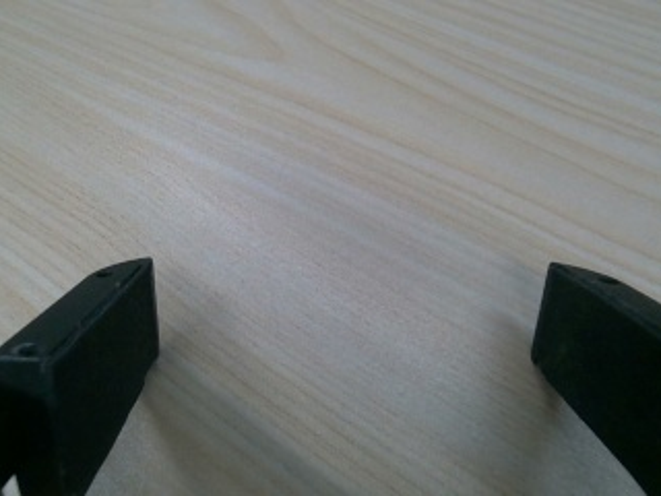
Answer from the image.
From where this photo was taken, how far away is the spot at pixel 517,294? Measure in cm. 11.2
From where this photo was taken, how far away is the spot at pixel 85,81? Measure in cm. 13.8
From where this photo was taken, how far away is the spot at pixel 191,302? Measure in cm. 10.6
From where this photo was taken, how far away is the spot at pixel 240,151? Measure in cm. 12.8
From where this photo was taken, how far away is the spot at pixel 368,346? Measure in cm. 10.4
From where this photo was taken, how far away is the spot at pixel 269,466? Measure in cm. 9.1
